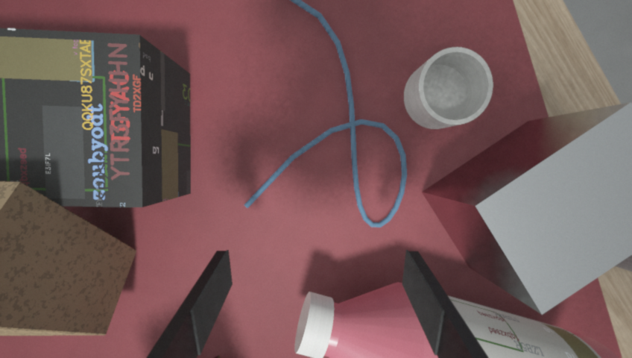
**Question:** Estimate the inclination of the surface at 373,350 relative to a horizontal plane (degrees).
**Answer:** 37

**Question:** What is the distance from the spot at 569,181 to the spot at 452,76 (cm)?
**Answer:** 8.6

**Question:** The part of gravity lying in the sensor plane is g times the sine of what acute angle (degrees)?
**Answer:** 5

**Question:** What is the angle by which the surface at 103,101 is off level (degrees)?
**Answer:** 0

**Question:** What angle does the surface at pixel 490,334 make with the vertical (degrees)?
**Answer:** 30

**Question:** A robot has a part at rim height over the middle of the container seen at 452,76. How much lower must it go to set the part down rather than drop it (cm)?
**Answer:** 1.9

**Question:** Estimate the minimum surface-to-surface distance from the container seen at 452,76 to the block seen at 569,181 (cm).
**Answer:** 2.7

